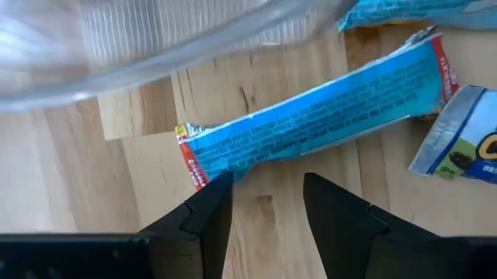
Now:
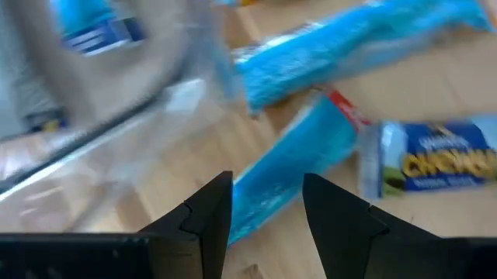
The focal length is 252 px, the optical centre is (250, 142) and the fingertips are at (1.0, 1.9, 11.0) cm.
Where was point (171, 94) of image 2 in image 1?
out of view
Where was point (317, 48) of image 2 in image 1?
out of view
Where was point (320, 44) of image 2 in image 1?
out of view
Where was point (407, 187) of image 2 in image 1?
[472, 168]
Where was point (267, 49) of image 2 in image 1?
out of view
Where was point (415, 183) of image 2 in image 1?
[485, 167]
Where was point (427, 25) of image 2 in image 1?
out of view
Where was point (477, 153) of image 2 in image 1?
out of view
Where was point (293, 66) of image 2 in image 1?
out of view
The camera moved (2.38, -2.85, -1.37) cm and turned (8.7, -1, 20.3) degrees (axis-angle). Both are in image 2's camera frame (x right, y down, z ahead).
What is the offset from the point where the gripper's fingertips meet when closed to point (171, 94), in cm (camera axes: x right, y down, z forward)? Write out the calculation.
In image 1: out of view, so can't triangulate
Depth by eye ≈ 15.5 cm
Right of the camera = (x − centre x) × depth ÷ focal length = (171 − 250) × 15.5 ÷ 252 = -4.9 cm
Down from the camera = (y − centre y) × depth ÷ focal length = (94 − 142) × 15.5 ÷ 252 = -3.0 cm
Offset = (right, down, depth) − fingertips = (-4.9, -3.0, 15.5) − (1.0, 1.9, 11.0) = (-5.9, -4.9, 4.5) cm
Between the fingers? no
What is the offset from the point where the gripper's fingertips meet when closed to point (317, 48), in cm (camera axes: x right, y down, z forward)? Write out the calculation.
In image 1: out of view, so can't triangulate
Depth by eye ≈ 11.7 cm
Right of the camera = (x − centre x) × depth ÷ focal length = (317 − 250) × 11.7 ÷ 252 = 3.1 cm
Down from the camera = (y − centre y) × depth ÷ focal length = (48 − 142) × 11.7 ÷ 252 = -4.4 cm
Offset = (right, down, depth) − fingertips = (3.1, -4.4, 11.7) − (1.0, 1.9, 11.0) = (2.1, -6.3, 0.7) cm
Between the fingers? no
